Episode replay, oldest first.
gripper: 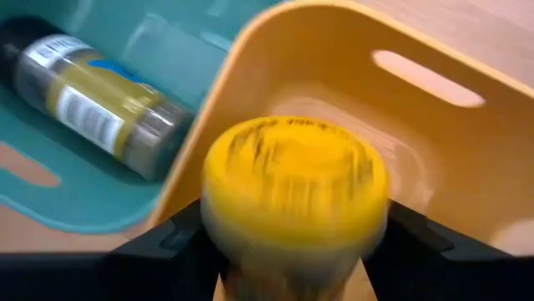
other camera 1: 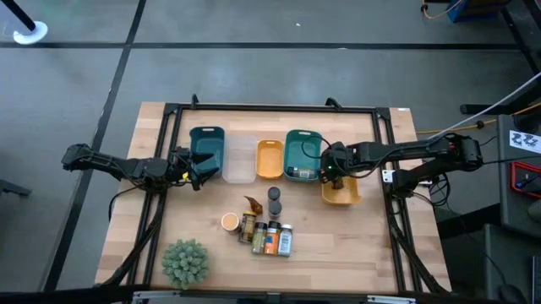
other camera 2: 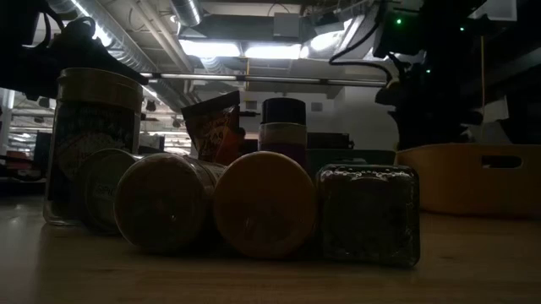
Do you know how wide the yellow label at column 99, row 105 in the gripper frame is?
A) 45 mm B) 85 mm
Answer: A) 45 mm
